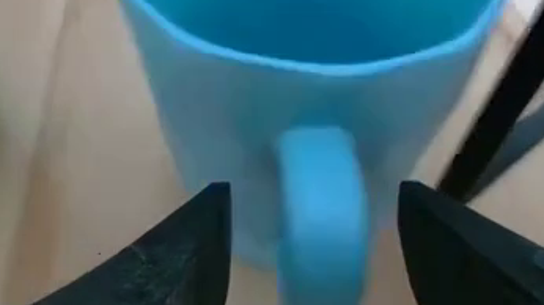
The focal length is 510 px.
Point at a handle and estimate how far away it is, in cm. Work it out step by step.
Location: (321, 219)
Opposite edges: (282, 229), (368, 230)
Apparent size = √((368 - 282)² + (230 - 229)²) = 86 px
Physical size ≈ 1.5 cm
Distance = focal length × physical size / apparent size = 510 × 1.5 / 86 = 8.9 cm
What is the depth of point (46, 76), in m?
0.219
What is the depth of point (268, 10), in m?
0.170
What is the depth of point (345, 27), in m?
0.170
